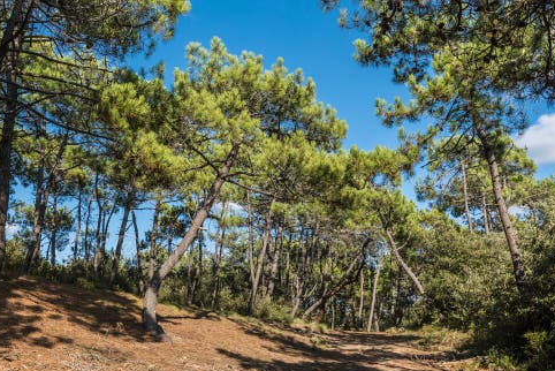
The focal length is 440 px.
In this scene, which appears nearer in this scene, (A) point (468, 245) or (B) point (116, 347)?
(B) point (116, 347)

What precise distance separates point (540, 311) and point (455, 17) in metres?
6.55

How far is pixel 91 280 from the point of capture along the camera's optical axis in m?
16.6

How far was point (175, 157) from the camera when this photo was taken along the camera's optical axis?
9885mm

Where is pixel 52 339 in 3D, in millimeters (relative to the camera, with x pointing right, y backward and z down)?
(-3954, -7175, 2689)

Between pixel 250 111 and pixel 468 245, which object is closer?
pixel 250 111

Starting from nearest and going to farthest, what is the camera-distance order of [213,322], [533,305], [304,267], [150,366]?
[150,366] → [533,305] → [213,322] → [304,267]

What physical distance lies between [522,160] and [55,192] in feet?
87.8

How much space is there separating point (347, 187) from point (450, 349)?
674 cm

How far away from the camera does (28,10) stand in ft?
26.9

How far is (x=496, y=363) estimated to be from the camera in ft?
33.4

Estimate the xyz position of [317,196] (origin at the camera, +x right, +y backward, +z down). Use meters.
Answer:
(1.00, -12.02, 0.33)

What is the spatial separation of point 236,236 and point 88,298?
21.4m

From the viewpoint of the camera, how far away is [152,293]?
10.5 metres

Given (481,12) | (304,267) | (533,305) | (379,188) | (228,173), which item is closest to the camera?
(481,12)

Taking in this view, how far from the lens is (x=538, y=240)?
1003 cm

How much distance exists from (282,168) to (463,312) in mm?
6692

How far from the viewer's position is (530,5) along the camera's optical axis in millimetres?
5889

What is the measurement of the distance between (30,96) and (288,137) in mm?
9441

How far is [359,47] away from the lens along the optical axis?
8625 millimetres

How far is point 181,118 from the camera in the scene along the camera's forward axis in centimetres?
1051

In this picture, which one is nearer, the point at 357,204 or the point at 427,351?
the point at 357,204

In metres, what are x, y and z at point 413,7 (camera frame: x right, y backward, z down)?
(1.81, -6.60, -2.38)
